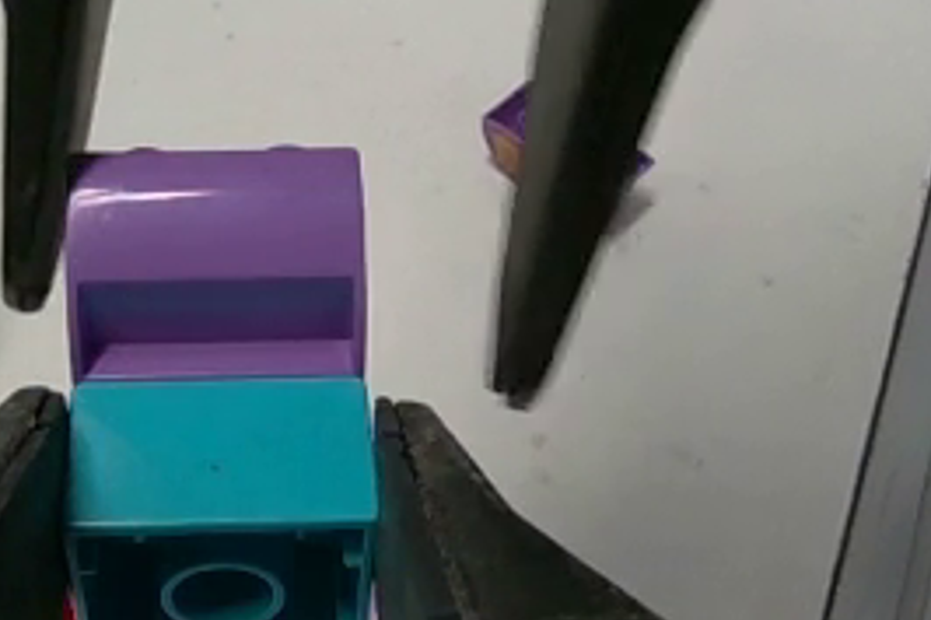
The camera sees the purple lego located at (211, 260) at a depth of 145 mm.
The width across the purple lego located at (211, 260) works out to 31 mm.
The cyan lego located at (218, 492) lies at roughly 136 mm from the camera.
